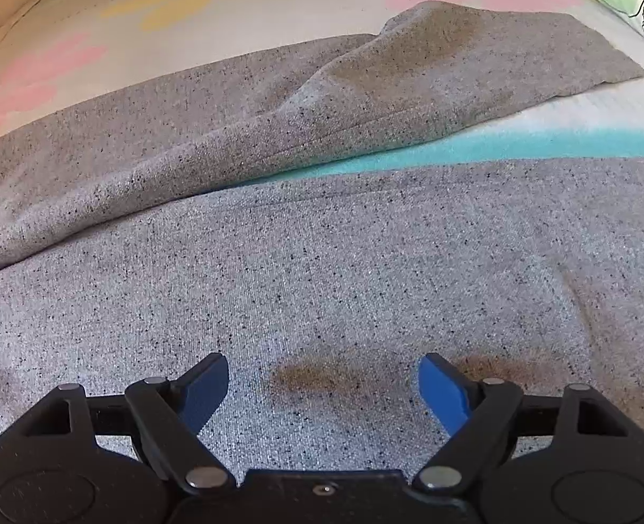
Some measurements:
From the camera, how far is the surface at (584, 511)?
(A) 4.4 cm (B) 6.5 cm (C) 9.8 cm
(A)
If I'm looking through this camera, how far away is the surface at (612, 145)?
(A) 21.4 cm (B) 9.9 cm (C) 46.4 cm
(A)
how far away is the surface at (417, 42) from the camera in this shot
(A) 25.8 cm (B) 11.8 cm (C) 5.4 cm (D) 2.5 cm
(A)
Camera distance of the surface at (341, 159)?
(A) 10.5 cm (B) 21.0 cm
(B)
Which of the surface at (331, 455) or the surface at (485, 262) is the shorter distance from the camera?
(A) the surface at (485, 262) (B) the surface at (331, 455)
(B)
